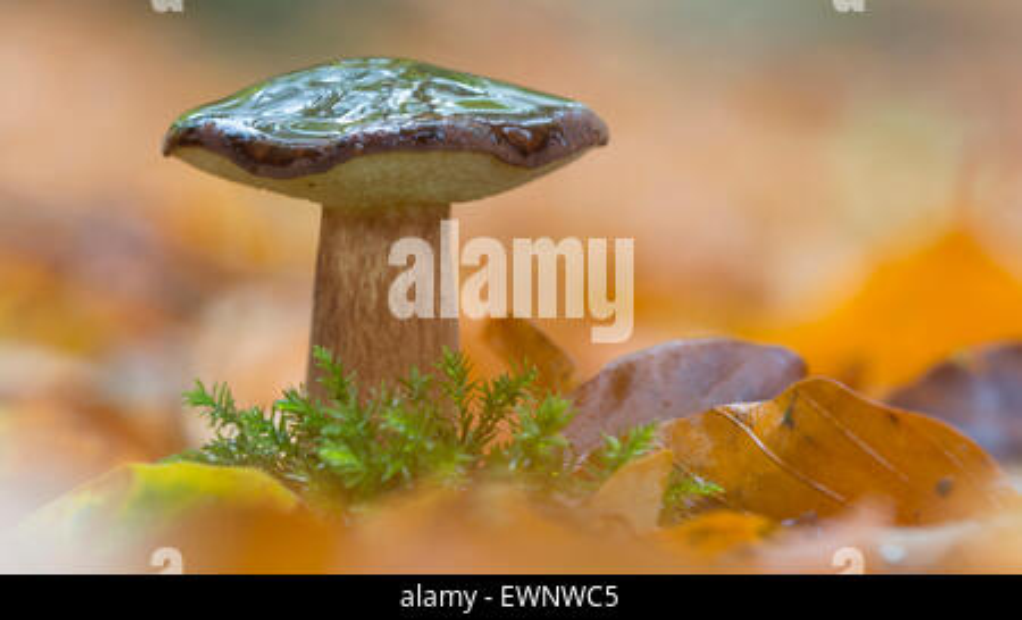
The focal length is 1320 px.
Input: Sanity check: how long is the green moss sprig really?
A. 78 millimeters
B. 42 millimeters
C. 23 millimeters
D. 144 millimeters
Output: A
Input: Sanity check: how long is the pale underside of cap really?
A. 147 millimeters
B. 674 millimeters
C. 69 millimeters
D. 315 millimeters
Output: C
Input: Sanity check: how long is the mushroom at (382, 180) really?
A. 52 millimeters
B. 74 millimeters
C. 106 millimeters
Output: B
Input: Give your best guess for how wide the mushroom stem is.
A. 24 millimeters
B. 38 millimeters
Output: A
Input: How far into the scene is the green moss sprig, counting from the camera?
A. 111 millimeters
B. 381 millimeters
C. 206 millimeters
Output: C
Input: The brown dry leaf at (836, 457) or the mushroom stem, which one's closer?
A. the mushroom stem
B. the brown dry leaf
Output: B
